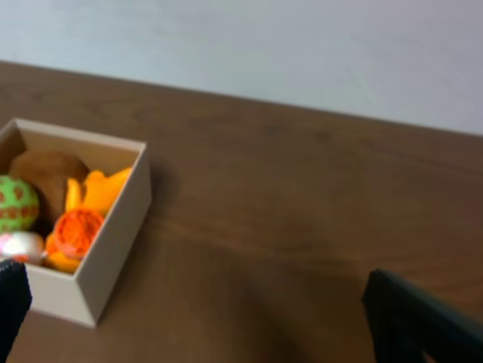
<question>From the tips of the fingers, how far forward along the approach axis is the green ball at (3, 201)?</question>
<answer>around 0.246 meters</answer>
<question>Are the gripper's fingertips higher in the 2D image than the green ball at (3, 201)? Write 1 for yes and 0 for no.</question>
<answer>0</answer>
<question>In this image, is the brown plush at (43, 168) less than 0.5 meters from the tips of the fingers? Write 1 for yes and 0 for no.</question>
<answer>1</answer>
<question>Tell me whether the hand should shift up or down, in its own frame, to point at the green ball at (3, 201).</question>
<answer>down</answer>
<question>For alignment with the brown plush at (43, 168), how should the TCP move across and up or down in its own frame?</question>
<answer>left by 0.180 meters, then down by 0.112 meters</answer>
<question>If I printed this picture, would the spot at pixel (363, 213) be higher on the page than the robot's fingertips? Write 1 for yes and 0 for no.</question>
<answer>1</answer>
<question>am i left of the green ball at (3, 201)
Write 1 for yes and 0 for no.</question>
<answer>0</answer>
